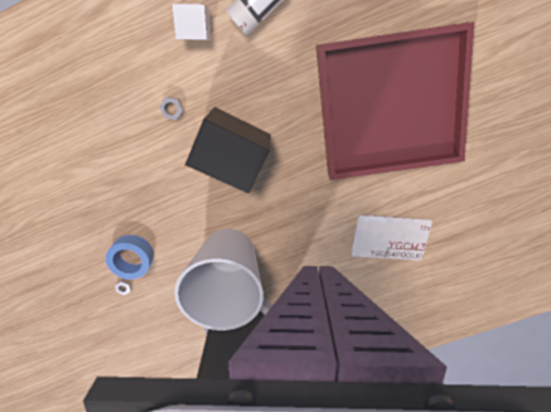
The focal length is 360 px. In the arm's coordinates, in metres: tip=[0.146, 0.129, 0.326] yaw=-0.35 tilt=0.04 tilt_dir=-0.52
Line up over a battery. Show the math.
Battery: at (257, 0)
Where the gripper would land: (287, 118)
Error right in the picture ≈ -0.027 m
Error up in the picture ≈ 0.099 m
Picture right, in the arm's axes = (cos(yaw), sin(yaw)) = (cos(-0.35), sin(-0.35)) = (0.939, -0.343)
Picture up, in the arm's axes = (-sin(yaw), cos(yaw)) = (0.343, 0.939)
Move = error right · picture right + error up · picture up = -0.027 · (0.939, -0.343) + 0.099 · (0.343, 0.939) = (0.009, 0.102) m
Target = tip + move = (0.146, 0.129) + (0.009, 0.102) = (0.155, 0.231) m
Length of the move = √(0.009² + 0.102²) = 0.102 m
Lined up to begin with (within 0.02 m)? 0.102 ≥ 0.02, so no
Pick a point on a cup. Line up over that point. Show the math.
Cup: at (221, 282)
Where the gripper would land: (287, 118)
Error right in the picture ≈ -0.073 m
Error up in the picture ≈ -0.183 m
Picture right, in the arm's axes = (cos(yaw), sin(yaw)) = (cos(-0.35), sin(-0.35)) = (0.939, -0.343)
Picture up, in the arm's axes = (-sin(yaw), cos(yaw)) = (0.343, 0.939)
Move = error right · picture right + error up · picture up = -0.073 · (0.939, -0.343) + (-0.183) · (0.343, 0.939) = (-0.131, -0.147) m
Target = tip + move = (0.146, 0.129) + (-0.131, -0.147) = (0.015, -0.018) m
Length of the move = √((-0.131)² + (-0.147)²) = 0.197 m
Lined up to begin with (within 0.02 m)? 0.197 ≥ 0.02, so no
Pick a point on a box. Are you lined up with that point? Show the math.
Box: at (228, 150)
Where the gripper would land: (287, 118)
Error right in the picture ≈ -0.051 m
Error up in the picture ≈ -0.017 m
Picture right, in the arm's axes = (cos(yaw), sin(yaw)) = (cos(-0.35), sin(-0.35)) = (0.939, -0.343)
Picture up, in the arm's axes = (-sin(yaw), cos(yaw)) = (0.343, 0.939)
Move = error right · picture right + error up · picture up = -0.051 · (0.939, -0.343) + (-0.017) · (0.343, 0.939) = (-0.054, 0.002) m
Target = tip + move = (0.146, 0.129) + (-0.054, 0.002) = (0.092, 0.131) m
Length of the move = √((-0.054)² + 0.002²) = 0.054 m
Lined up (within 0.02 m)? 0.054 ≥ 0.02, so no
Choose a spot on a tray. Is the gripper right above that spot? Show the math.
Tray: at (396, 100)
Where the gripper would land: (287, 118)
Error right in the picture ≈ 0.107 m
Error up in the picture ≈ 0.019 m
Picture right, in the arm's axes = (cos(yaw), sin(yaw)) = (cos(-0.35), sin(-0.35)) = (0.939, -0.343)
Picture up, in the arm's axes = (-sin(yaw), cos(yaw)) = (0.343, 0.939)
Move = error right · picture right + error up · picture up = 0.107 · (0.939, -0.343) + 0.019 · (0.343, 0.939) = (0.107, -0.019) m
Target = tip + move = (0.146, 0.129) + (0.107, -0.019) = (0.253, 0.110) m
Length of the move = √(0.107² + (-0.019)²) = 0.109 m
Lined up (within 0.02 m)? 0.109 ≥ 0.02, so no
